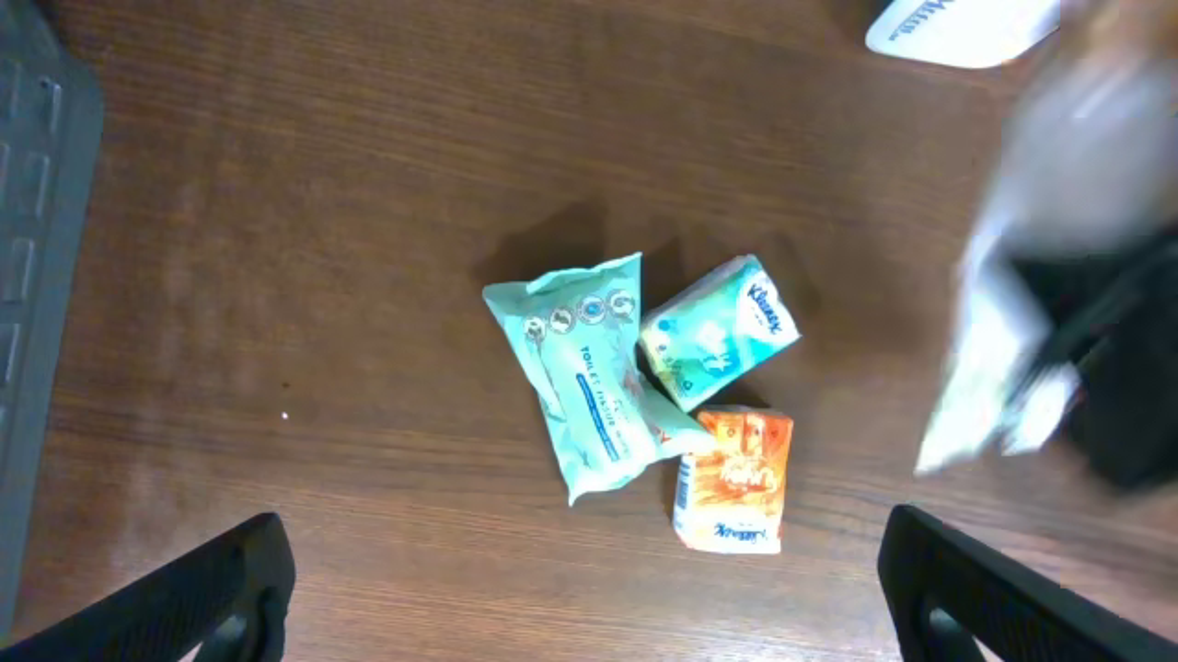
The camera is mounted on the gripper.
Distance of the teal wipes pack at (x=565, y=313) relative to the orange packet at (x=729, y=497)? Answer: Roughly 12.9 centimeters.
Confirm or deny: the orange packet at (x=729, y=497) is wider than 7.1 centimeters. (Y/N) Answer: N.
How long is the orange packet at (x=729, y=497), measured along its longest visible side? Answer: Roughly 7.9 centimeters.
